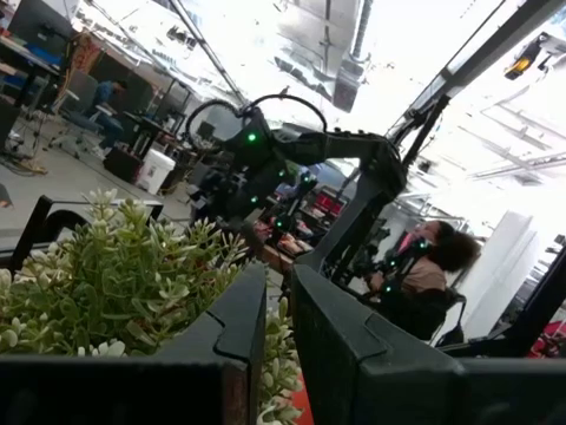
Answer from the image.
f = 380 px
depth of the spot at pixel (30, 171):
152 in
the spot at pixel (116, 159) z distance from camera:
181 in
est. distance the spot at pixel (209, 322) to the spot at pixel (30, 171):
185 in
distance camera to the spot at pixel (209, 322):
3 in
distant one of the spot at pixel (85, 250), the spot at pixel (538, 244):
the spot at pixel (538, 244)
the spot at pixel (349, 242) vs the spot at pixel (359, 332) nearer camera:
the spot at pixel (359, 332)
point-to-point distance the spot at pixel (359, 332)–the spot at pixel (538, 244):
165 in
the spot at pixel (85, 250)–the spot at pixel (349, 242) distance:
26 in
